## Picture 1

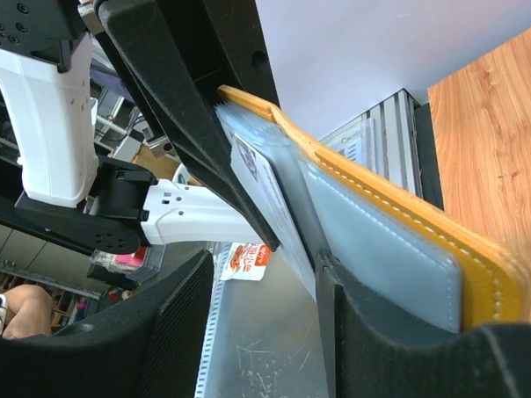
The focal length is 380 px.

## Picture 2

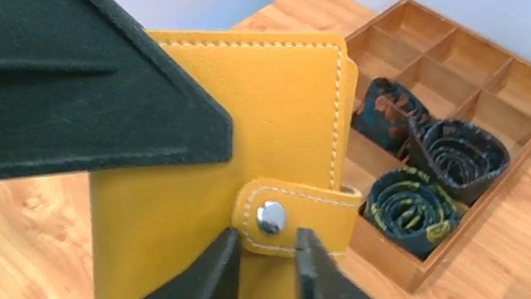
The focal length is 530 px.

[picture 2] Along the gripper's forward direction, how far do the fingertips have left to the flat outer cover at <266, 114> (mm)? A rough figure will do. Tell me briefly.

23 mm from the fingertips.

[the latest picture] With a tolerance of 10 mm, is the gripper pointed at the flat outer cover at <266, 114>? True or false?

False.

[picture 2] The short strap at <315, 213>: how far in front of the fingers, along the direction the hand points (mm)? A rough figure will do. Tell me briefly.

Looks like 6 mm.

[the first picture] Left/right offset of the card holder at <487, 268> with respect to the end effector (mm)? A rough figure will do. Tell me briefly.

48 mm right.

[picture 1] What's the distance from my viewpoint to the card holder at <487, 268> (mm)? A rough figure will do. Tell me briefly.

Close to 75 mm.

